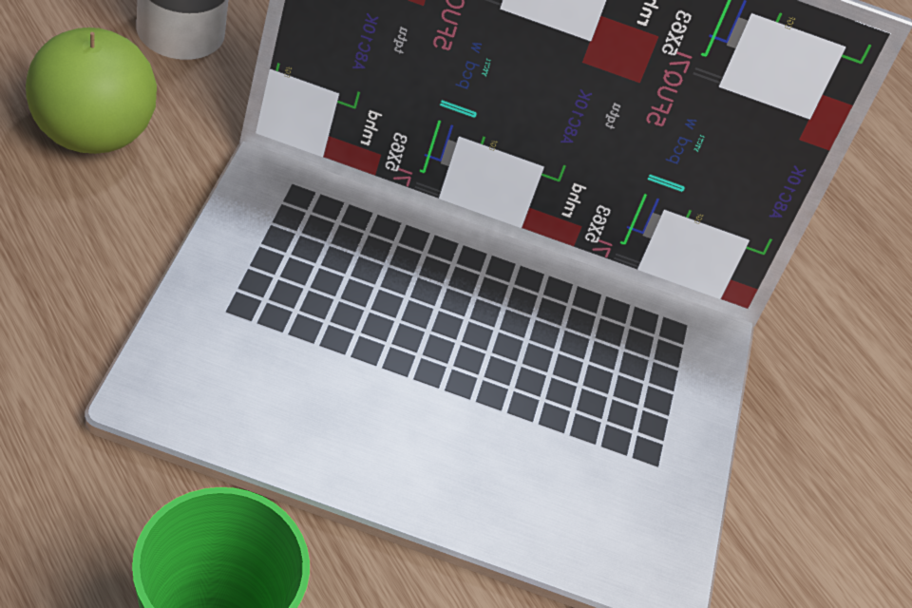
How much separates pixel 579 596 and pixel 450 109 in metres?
0.300

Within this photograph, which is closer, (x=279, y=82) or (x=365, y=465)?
(x=365, y=465)

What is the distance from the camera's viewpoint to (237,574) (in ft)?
2.060

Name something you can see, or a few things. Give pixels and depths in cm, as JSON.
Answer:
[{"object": "laptop", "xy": [502, 275], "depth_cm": 81.6}]

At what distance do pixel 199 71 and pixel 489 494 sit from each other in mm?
366

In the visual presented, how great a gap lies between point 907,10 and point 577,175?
0.471 metres

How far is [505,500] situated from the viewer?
2.351 ft

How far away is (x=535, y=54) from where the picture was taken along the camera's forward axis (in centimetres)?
76.9

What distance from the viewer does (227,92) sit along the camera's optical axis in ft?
2.892

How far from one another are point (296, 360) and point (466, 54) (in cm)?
20.6

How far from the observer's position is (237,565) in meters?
0.623

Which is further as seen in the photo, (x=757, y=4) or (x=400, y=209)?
(x=400, y=209)

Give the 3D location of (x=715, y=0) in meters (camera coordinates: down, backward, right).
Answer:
(-0.168, -0.730, 0.144)

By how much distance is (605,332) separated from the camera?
80.5 cm

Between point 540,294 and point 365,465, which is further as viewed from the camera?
point 540,294

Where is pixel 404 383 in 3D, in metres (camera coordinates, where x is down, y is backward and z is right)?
(0.045, -0.750, -0.030)

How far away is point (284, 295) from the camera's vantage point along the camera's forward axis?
0.769m

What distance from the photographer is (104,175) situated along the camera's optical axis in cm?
81.4
